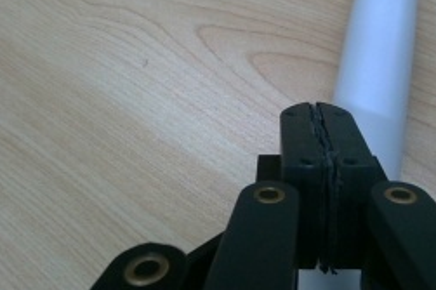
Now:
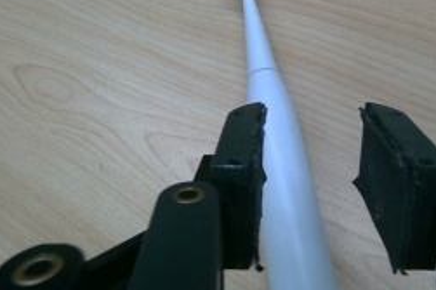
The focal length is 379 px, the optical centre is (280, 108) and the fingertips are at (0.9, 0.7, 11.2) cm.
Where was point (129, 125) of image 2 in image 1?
[177, 19]
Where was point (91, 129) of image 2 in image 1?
[134, 23]
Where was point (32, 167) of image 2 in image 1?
[70, 62]
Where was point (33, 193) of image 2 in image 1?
[73, 89]
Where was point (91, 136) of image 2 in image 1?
[134, 30]
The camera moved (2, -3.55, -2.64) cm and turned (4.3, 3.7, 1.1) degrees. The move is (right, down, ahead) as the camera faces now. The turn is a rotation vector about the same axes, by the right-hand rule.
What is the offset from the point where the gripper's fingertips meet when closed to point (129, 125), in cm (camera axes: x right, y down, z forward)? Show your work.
In image 1: (177, 19)
Lens distortion: small
With the camera's turn undone = (177, 19) rotated by (-4.3, -3.7, -1.1) degrees = (150, 49)
Shift in y = 49 − 125 = -76 px
Pixels from centre = 49 − 108 = -59 px
Depth = (focal length × move down − pixels from centre × move ahead) / shift = (379 × (-3.55) − (-59) × (-2.64)) / (-76) = (-1345.45 − 155.76) / (-76) = -1501.21 / (-76) = 19.8 cm
Right of the camera = (x − centre x) × depth / focal length = (129 − 280) × 19.8 / 379 = -7.9 cm
Down from the camera = (y − centre y) × depth / focal length = (125 − 108) × 19.8 / 379 = 0.9 cm
Offset = (right, down, depth) − fingertips = (-7.9, 0.9, 19.8) − (0.9, 0.7, 11.2) = (-8.8, 0.2, 8.6) cm
Between the fingers? no
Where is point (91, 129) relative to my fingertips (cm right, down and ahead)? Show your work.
In image 1: (134, 23)
Lens distortion: small
With the camera's turn undone = (134, 23) rotated by (-4.3, -3.7, -1.1) degrees = (106, 54)
Shift in y = 54 − 129 = -75 px
Pixels from centre = 54 − 108 = -54 px
Depth = (focal length × move down − pixels from centre × move ahead) / shift = (379 × (-3.55) − (-54) × (-2.64)) / (-75) = (-1345.45 − 142.56) / (-75) = -1488.01 / (-75) = 19.8 cm
Right of the camera = (x − centre x) × depth / focal length = (91 − 280) × 19.8 / 379 = -9.9 cm
Down from the camera = (y − centre y) × depth / focal length = (129 − 108) × 19.8 / 379 = 1.1 cm
Offset = (right, down, depth) − fingertips = (-9.9, 1.1, 19.8) − (0.9, 0.7, 11.2) = (-10.8, 0.4, 8.6) cm
Between the fingers? no
